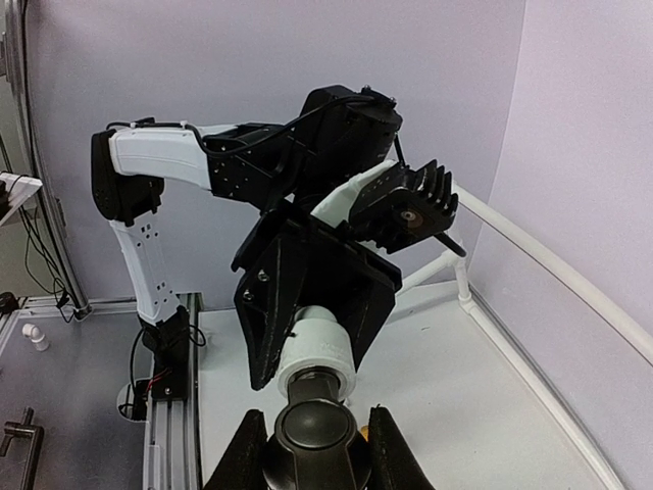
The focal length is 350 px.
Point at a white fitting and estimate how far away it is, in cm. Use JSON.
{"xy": [318, 342], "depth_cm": 15.8}
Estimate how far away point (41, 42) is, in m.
0.436
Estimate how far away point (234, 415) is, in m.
0.568
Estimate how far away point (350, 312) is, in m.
0.210
